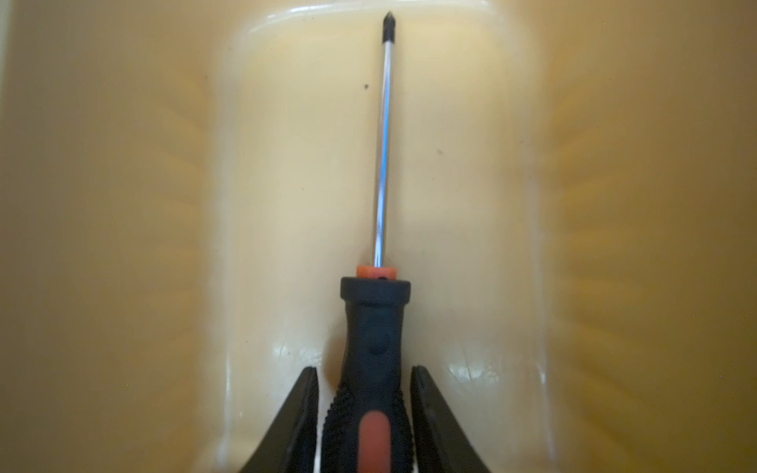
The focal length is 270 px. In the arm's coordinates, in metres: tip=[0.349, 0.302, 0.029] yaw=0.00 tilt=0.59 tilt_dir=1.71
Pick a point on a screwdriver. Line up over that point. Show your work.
Screwdriver: at (375, 327)
Spot straight below the gripper: (368, 381)
Gap right in the picture ≈ 0.003 m
Gap up in the picture ≈ 0.020 m
Picture right, in the arm's axes = (cos(yaw), sin(yaw)) = (cos(0.00), sin(0.00)) = (1.000, 0.000)
Picture up, in the arm's axes = (-sin(yaw), cos(yaw)) = (0.000, 1.000)
Move = gap right * picture right + gap up * picture up = 0.003 * (1.000, 0.000) + 0.020 * (0.000, 1.000) = (0.003, 0.020) m
Goal = tip + move = (0.349, 0.302) + (0.003, 0.020) = (0.352, 0.322) m
Distance to move = sqrt(0.003^2 + 0.020^2) = 0.02022 m
Lined up before moving (within 0.02 m)? 0.02022 >= 0.02, so no
